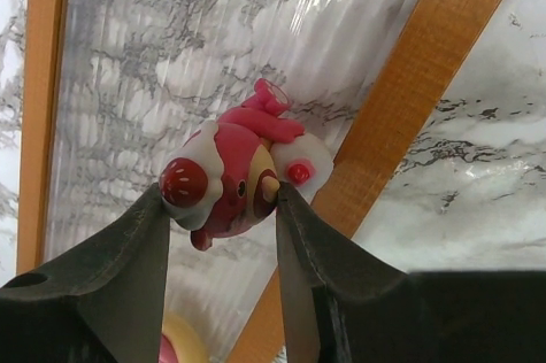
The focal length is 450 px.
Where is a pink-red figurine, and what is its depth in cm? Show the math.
Pixel: (218, 184)
Edge pixels: (204, 123), (272, 212)
Span in the image = √((272 - 204)² + (212 - 123)²) = 112 px
Actual span ≈ 3.4 cm
Distance = focal length × actual span / span in the image = 450 × 3.4 / 112 = 13.7 cm
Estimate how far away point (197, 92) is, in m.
0.213
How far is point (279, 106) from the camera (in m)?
0.153
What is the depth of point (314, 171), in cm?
14.7
